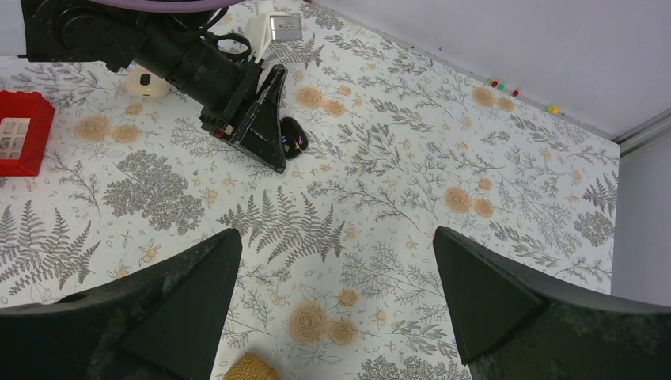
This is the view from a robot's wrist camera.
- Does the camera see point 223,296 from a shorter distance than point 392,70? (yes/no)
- Yes.
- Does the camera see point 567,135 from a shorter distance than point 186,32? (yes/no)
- No.
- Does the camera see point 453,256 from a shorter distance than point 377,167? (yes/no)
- Yes.
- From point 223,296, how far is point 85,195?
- 38.1 centimeters.
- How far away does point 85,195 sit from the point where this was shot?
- 40.4 centimeters.
